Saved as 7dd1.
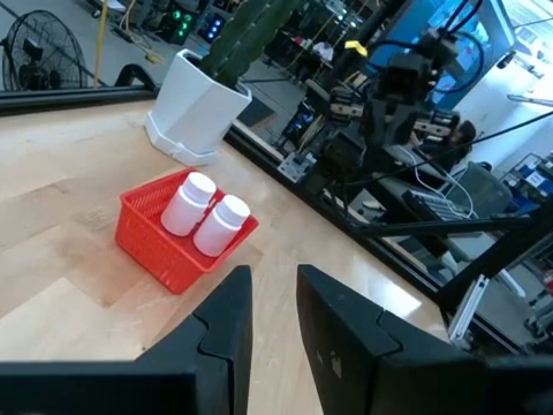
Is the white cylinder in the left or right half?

Left.

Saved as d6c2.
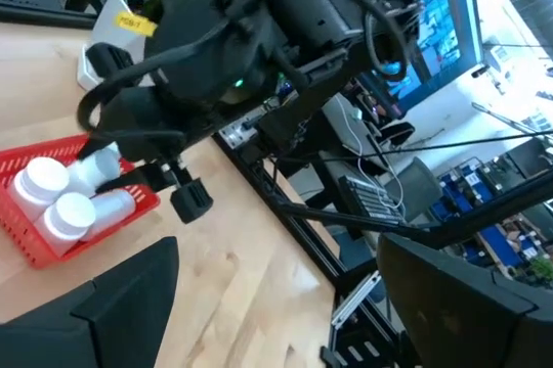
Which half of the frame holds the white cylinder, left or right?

Left.

